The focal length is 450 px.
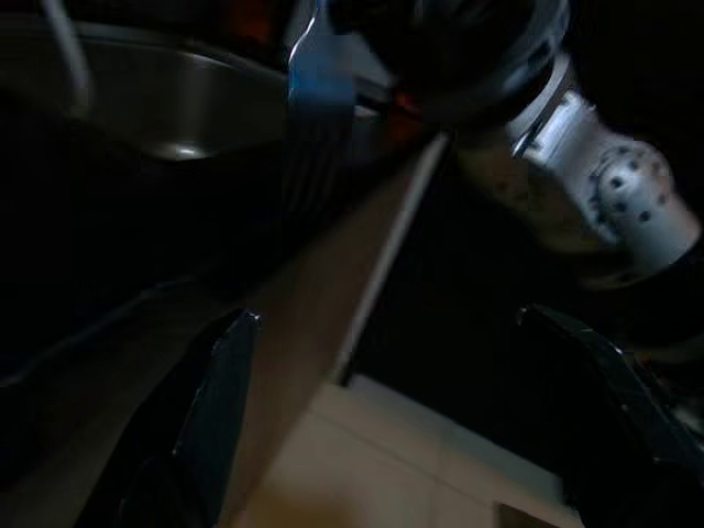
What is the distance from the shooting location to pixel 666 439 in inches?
2.56

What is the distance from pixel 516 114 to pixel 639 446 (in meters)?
0.143

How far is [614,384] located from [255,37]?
2.980 ft

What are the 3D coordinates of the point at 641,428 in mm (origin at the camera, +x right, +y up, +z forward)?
(44, -26, 66)

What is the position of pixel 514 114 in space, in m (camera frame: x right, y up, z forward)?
(0.064, 0.057, 0.178)

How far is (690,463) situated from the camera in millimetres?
62

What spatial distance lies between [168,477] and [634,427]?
0.232 feet

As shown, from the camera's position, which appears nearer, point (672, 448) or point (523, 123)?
point (672, 448)

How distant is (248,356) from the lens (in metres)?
0.106

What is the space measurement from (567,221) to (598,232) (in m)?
0.015

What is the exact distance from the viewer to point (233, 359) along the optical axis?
0.093 metres

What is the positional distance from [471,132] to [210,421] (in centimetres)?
15.8

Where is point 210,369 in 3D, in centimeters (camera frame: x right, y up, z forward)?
(-2.6, -2.1, 8.1)

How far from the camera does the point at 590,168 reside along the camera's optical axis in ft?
0.643

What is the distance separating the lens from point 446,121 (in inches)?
7.45

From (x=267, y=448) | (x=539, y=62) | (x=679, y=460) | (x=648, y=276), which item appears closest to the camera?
(x=679, y=460)

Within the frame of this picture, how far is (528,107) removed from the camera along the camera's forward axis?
17.7cm

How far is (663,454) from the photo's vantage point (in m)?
0.063

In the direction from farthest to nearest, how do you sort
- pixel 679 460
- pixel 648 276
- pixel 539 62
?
pixel 648 276, pixel 539 62, pixel 679 460

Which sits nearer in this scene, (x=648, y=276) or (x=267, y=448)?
(x=648, y=276)

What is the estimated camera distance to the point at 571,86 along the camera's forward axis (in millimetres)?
186
